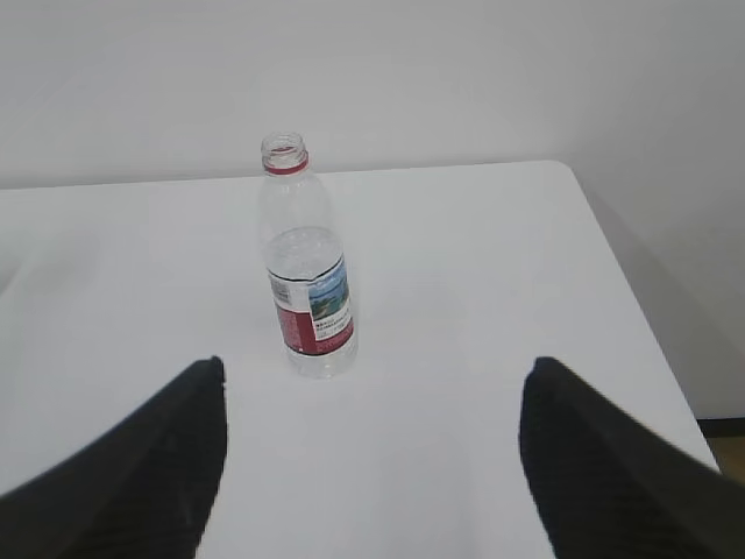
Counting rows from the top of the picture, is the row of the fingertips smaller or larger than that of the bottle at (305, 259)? Larger.
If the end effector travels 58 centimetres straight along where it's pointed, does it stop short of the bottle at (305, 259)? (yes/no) No.
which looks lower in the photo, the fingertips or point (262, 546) Point (262, 546).
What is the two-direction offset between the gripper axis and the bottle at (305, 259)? 41 millimetres left and 96 millimetres down.
